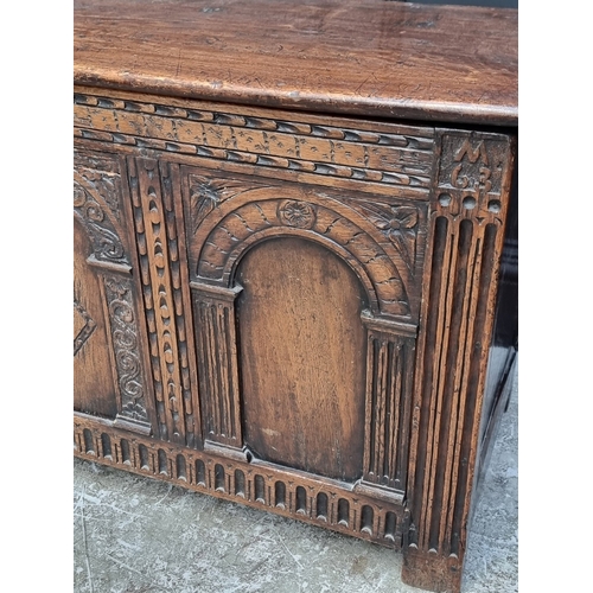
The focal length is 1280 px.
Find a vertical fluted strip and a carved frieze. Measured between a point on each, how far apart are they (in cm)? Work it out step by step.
Vertical fluted strip: pixel (217, 363), depth ~ 195.5 cm
Carved frieze: pixel (260, 140), depth ~ 173.1 cm
Offset in the image plane ~ 32.1 cm
Depth offset = 195.5 - 173.1 = 22.4 cm
Distance = sqrt(offset in the image plane**2 + depth offset**2) = sqrt(32.1**2 + 22.4**2) = 39.1 cm
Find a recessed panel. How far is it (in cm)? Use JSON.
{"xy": [303, 357], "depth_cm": 189.4}
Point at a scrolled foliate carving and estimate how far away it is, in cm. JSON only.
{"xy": [126, 348], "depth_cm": 200.8}
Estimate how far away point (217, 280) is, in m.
1.87
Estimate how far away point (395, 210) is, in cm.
171.6
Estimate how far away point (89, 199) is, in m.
1.87
